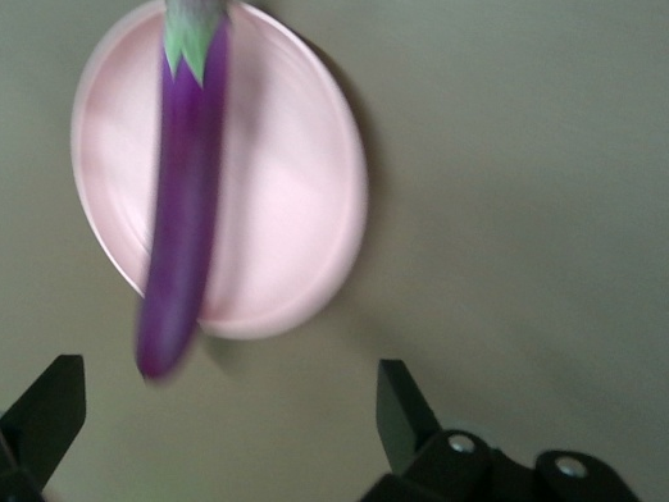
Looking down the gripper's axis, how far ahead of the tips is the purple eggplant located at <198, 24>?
0.08 meters

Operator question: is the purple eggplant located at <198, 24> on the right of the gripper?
no

